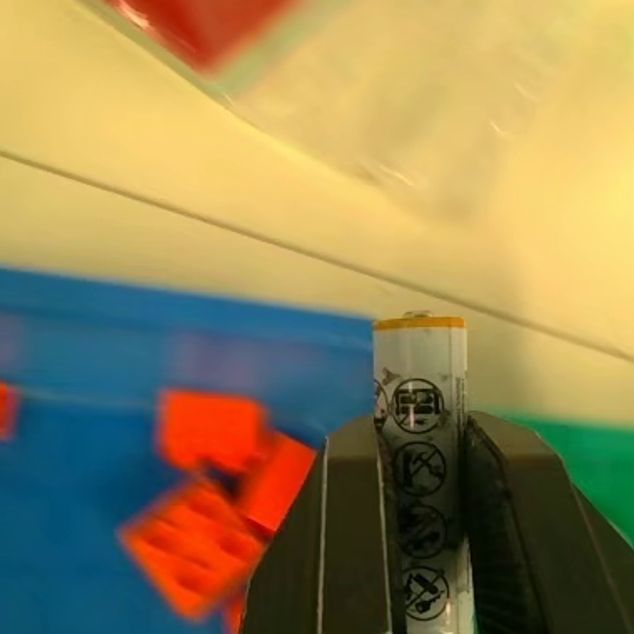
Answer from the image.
If the battery at (x=421, y=347) and the orange brick at (x=196, y=548) are sorted by x with reverse=True, which ends up last, the orange brick at (x=196, y=548) or the battery at (x=421, y=347)?
the orange brick
Picture this frame reflected across its vertical center line. On which side of the battery at (x=421, y=347), right or left, does the orange brick at (x=196, y=548) land?
right
If the photo were read like a map with north at the top, which of the orange brick at (x=196, y=548) or the battery at (x=421, y=347) would be further south?
the orange brick
